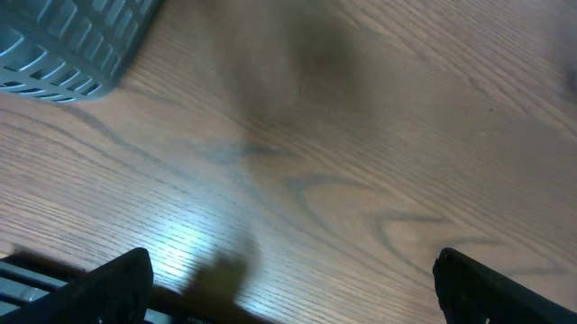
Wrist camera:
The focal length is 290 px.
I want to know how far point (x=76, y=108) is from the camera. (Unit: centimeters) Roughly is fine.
31 cm.
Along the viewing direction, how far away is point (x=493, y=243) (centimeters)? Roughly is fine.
38 cm.
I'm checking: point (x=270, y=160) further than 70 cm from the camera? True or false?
False.
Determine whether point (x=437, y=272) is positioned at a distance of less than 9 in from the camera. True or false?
True.
